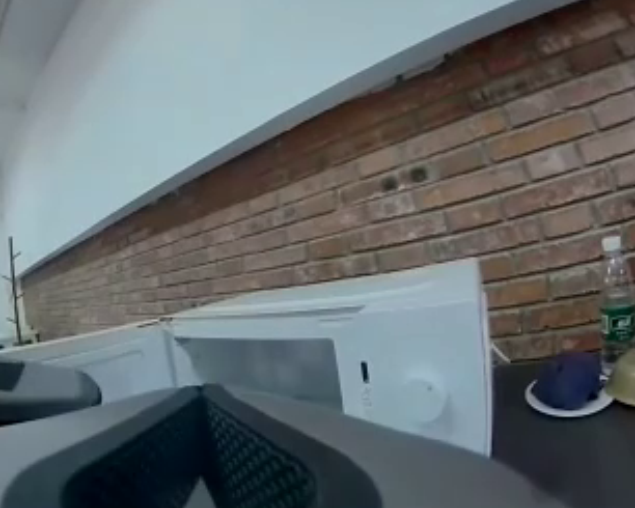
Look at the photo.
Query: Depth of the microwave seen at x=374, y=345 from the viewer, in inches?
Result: approximately 10.7 in
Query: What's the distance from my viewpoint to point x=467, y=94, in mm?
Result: approximately 655 mm
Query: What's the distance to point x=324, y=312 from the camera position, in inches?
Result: approximately 12.9 in
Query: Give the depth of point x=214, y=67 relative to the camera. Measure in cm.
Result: approximately 80.8 cm
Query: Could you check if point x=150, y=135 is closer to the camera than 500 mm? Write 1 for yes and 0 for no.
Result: 0
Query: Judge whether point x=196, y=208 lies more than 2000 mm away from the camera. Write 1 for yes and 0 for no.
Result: 0
